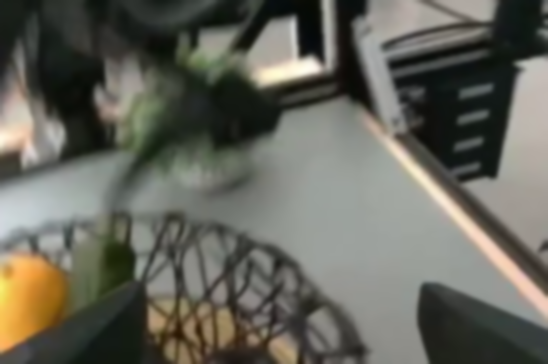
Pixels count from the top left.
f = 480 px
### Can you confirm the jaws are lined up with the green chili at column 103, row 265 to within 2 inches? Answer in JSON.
{"answer": false}

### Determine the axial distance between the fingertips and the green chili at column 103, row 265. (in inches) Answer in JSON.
{"answer_in": 6.3}

